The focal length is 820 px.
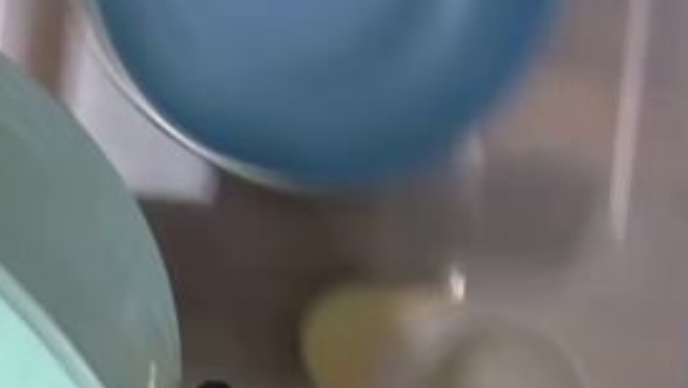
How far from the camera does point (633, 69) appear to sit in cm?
48.0

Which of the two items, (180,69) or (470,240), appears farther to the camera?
(470,240)

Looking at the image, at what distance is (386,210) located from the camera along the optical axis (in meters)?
0.426

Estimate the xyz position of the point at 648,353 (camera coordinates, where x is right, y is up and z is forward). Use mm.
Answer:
(163, -86, 495)

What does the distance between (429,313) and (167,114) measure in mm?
130

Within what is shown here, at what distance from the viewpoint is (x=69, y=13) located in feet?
1.166

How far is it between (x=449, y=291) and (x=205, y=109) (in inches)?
6.61

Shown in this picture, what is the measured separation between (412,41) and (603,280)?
0.180 meters

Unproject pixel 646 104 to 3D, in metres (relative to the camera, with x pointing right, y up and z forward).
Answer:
(0.162, 0.050, 0.484)

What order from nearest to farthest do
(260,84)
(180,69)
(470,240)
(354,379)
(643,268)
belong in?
(354,379), (180,69), (260,84), (470,240), (643,268)

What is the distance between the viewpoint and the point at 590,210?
47.4 centimetres

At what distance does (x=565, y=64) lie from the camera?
46.3 centimetres

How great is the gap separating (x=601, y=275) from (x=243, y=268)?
20.2 cm

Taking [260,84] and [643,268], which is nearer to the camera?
[260,84]

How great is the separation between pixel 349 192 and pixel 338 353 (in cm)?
9.5

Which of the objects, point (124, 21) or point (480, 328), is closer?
point (480, 328)

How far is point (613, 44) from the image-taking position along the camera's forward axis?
1.555 ft

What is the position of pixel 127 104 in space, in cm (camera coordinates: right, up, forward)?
(-10.1, 4.1, 36.9)

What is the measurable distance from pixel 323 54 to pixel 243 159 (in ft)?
0.273

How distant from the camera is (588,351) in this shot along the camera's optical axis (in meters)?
0.479

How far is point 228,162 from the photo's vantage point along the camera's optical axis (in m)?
0.333

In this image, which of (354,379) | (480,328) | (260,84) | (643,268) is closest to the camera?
(480,328)

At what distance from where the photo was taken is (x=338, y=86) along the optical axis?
396 millimetres
